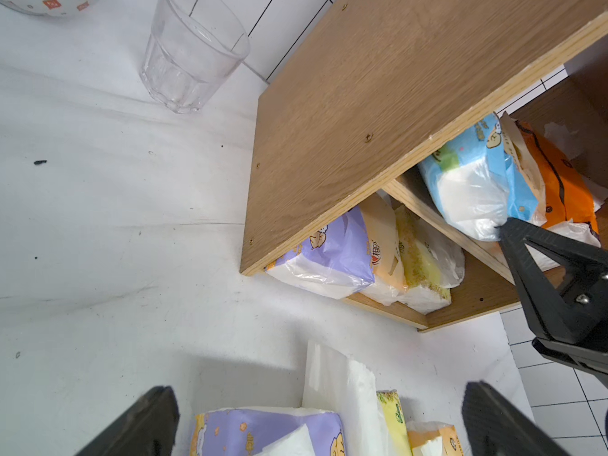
<question>How far is the bright orange pack near (558, 179) from me, looking through this camera? A rough figure will do.</question>
<answer>32 centimeters</answer>
<question>Quick one: depth of the surface at (346, 86)? A rough figure will do.</question>
<answer>26 centimeters</answer>
<question>camera to the surface at (93, 161) distance pls
A rough figure will do.</question>
<answer>24 centimeters</answer>
<question>Is it more than 20 centimeters from the camera to the surface at (137, 96)? Yes or no?</question>
<answer>Yes</answer>
<question>hey which is further back, the surface at (183, 231) or the surface at (372, 248)</question>
<answer>The surface at (372, 248)</answer>
<question>how far apart the surface at (346, 86) and the bright orange pack near (558, 179)
A rough figure will do.</question>
<answer>25 centimeters</answer>
<question>Let me know the depth of the surface at (430, 383). A rough figure will do.</question>
<answer>44 centimeters</answer>
<question>Quick one: depth of the surface at (106, 451)? A rough figure will do.</question>
<answer>7 centimeters</answer>
